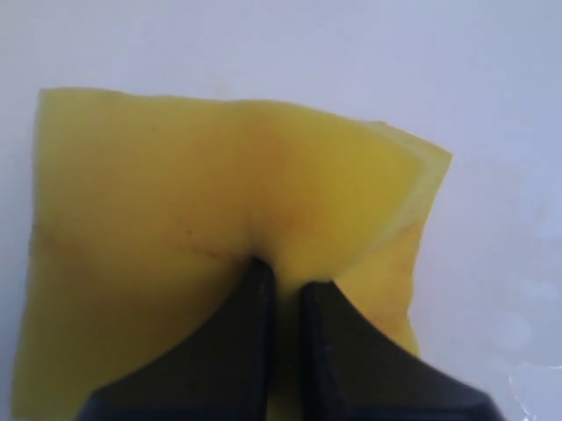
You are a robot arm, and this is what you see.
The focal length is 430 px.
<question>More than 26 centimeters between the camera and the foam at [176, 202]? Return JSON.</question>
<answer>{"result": false}</answer>
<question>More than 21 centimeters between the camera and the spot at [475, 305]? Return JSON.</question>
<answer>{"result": false}</answer>
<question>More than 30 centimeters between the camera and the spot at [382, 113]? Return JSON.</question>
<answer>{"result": false}</answer>
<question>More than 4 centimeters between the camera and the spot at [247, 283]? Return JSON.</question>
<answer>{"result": true}</answer>
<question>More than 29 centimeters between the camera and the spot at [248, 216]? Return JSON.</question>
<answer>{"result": false}</answer>
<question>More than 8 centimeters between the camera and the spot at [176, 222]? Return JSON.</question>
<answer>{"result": true}</answer>
